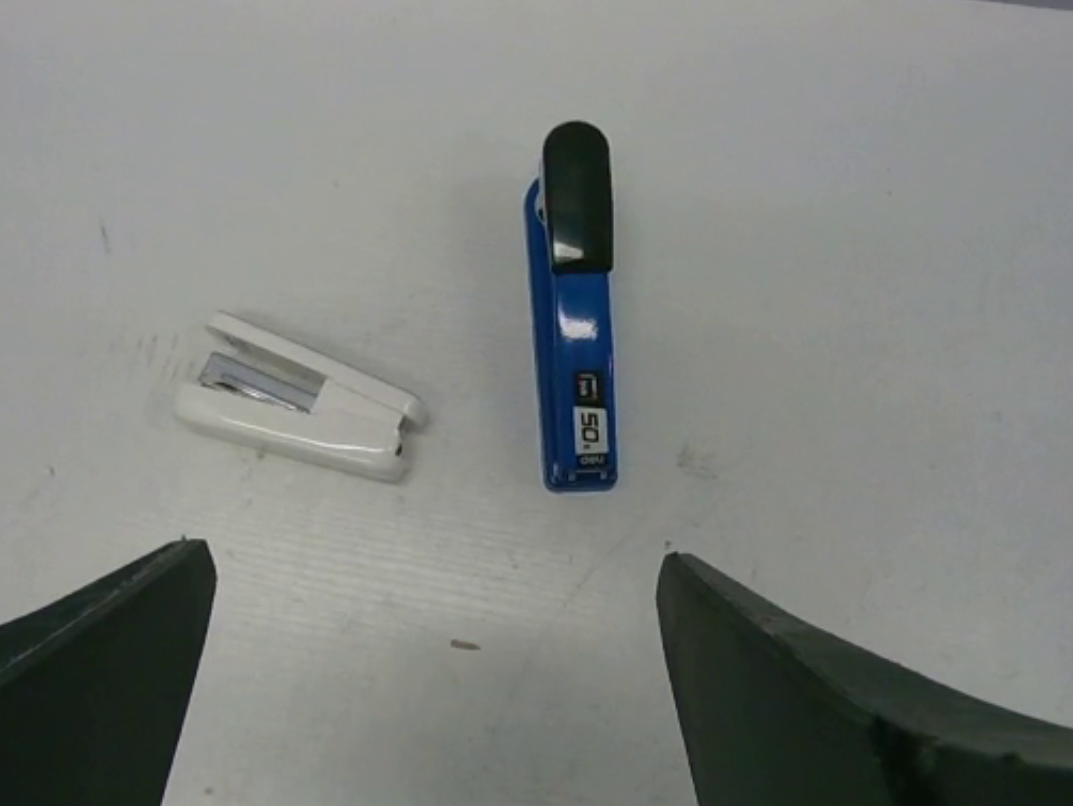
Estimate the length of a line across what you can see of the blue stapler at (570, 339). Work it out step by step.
Actual size ~ 15.0 cm
Edge pixels: (566, 125), (573, 490)
Size in the image = sqrt((573 - 566)**2 + (490 - 125)**2) = 365 px
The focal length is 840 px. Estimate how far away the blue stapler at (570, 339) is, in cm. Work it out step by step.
Distance from the camera = focal length * actual size / size in the image = 840 * 15.0 / 365 = 34.5 cm
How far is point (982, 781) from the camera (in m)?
0.056
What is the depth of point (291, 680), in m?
0.360
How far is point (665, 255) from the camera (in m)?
0.393
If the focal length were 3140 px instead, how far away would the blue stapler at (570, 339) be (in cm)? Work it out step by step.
Distance from the camera = focal length * actual size / size in the image = 3140 * 15.0 / 365 = 129.0 cm
